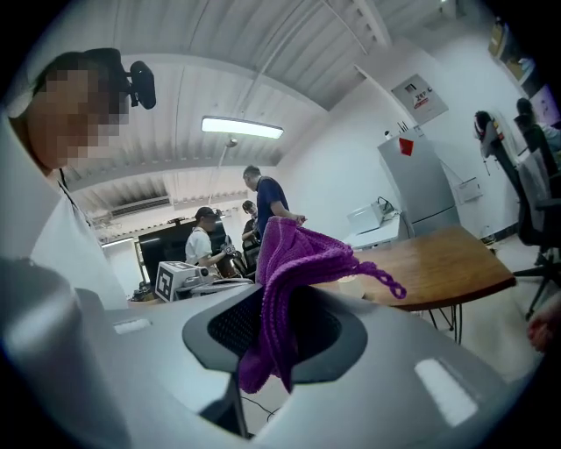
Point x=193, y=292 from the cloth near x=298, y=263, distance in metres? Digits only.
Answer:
0.208
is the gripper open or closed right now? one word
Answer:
Closed
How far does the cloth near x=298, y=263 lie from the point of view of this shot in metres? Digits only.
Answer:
0.078
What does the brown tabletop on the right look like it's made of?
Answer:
Wood or wood veneer
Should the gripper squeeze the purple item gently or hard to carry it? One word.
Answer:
Gently
